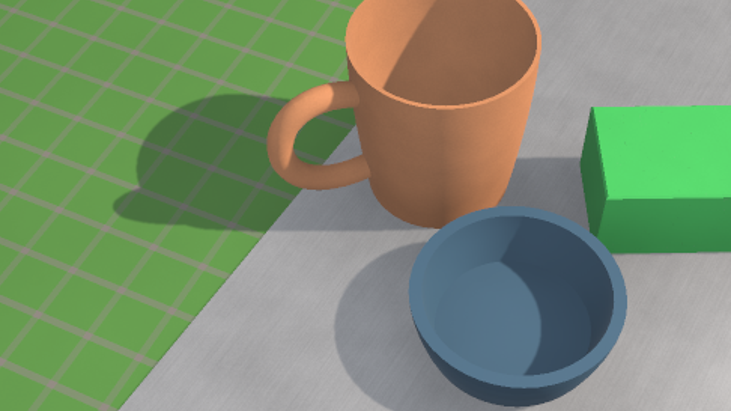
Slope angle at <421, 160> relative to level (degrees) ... 86
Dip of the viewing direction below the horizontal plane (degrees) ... 52
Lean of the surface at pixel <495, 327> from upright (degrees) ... 90
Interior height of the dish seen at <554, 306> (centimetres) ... 2.2
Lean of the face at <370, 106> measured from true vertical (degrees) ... 2
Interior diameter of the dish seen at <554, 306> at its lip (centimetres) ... 6.9
